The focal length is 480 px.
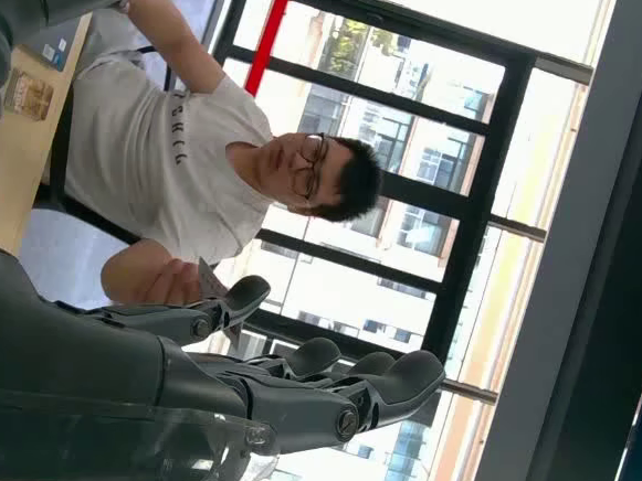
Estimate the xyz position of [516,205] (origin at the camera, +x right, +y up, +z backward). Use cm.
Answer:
(160.6, 28.7, -393.3)

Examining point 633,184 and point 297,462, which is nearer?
point 633,184

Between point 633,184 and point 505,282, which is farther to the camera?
point 505,282

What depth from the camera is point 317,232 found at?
13.137 ft

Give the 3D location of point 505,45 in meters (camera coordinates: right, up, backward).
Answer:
(1.422, 1.506, -3.685)

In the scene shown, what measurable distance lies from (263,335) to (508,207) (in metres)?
2.27

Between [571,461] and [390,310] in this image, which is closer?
[571,461]

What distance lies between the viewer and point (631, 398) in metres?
3.00

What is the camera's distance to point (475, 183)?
3749mm

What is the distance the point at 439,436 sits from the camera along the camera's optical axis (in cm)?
398.5

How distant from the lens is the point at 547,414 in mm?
3219

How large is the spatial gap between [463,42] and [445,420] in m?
3.09

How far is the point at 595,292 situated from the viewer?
10.140 ft

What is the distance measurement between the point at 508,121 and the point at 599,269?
1.32 metres

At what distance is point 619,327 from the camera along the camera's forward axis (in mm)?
3010

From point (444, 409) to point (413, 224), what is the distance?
1.58 meters

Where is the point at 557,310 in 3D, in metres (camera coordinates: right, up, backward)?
(1.607, -0.478, -3.246)

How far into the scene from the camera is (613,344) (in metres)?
3.01

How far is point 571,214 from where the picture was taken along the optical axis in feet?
10.71

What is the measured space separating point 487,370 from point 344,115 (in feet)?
8.10

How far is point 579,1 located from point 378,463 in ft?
13.16
